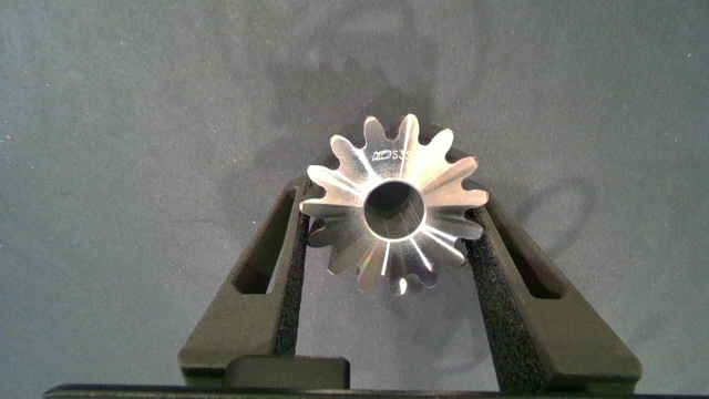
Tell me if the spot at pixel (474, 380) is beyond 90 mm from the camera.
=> yes
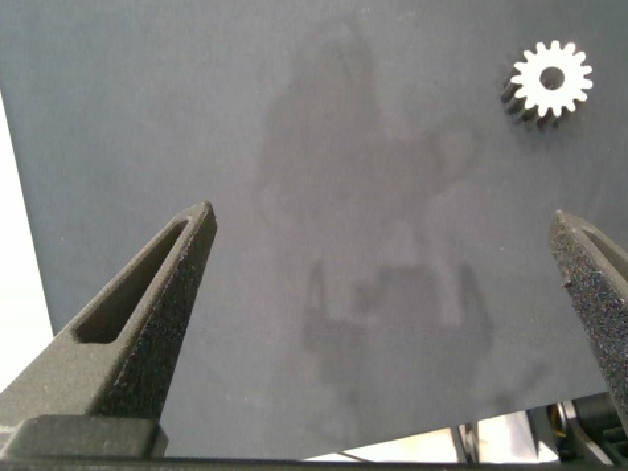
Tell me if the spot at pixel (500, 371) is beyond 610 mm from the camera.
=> no
